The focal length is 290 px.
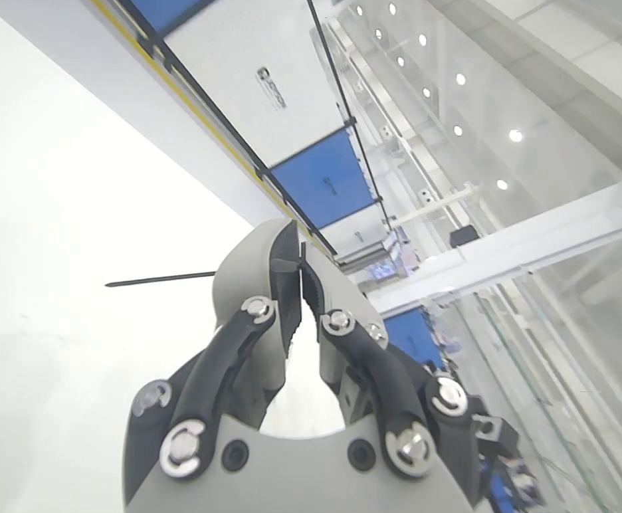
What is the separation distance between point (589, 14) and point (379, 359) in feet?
14.014

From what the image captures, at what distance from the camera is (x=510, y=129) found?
3.476 m

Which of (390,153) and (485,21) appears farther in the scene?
(390,153)

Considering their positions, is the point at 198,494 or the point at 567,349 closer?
the point at 198,494

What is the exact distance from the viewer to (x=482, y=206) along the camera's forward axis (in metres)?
3.981

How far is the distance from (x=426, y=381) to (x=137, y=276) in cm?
29.8

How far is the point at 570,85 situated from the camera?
2851 mm

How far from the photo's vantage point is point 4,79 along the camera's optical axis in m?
0.211

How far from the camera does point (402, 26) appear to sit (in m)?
4.386

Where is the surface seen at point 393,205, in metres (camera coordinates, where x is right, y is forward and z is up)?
(1.194, 4.336, 0.775)

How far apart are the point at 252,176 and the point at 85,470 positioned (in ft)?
6.387

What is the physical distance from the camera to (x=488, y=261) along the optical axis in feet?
9.218

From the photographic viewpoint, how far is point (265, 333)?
0.296ft

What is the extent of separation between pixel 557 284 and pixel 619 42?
2514 mm

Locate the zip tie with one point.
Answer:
[157, 278]

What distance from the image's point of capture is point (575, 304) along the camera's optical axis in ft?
12.071

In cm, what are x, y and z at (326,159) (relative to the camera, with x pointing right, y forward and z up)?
(10.7, 208.1, 71.8)

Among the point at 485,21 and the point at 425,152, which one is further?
the point at 425,152
